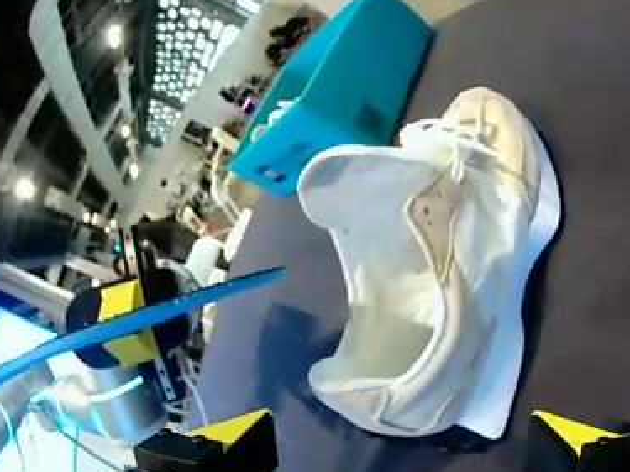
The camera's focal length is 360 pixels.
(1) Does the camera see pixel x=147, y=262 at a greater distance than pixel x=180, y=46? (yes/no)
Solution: No
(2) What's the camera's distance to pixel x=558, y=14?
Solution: 28.9cm
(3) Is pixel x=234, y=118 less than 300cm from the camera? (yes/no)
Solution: No
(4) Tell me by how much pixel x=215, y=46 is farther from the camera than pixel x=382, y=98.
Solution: 603.7cm
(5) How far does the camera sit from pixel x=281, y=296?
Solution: 56.9cm
